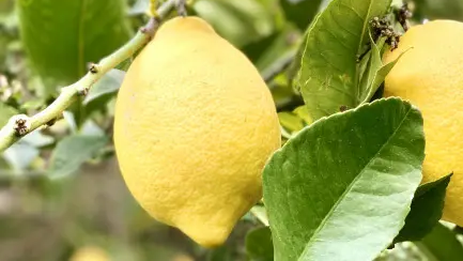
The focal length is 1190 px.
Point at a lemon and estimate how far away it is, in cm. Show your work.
Position in the image: (195, 131)
Opposite edges: (184, 19), (205, 246)
Size in pixels = √((205 - 184)² + (246 - 19)²) = 228 px
True size ≈ 8.3 cm
Distance = focal length × true size / size in pixels = 1190 × 8.3 / 228 = 43.3 cm
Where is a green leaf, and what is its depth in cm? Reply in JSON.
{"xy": [344, 37], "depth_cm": 45.0}
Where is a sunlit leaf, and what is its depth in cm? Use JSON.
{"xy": [73, 18], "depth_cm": 56.5}
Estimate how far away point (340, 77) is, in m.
0.455
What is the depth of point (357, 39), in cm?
45.3
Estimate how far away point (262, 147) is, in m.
0.436
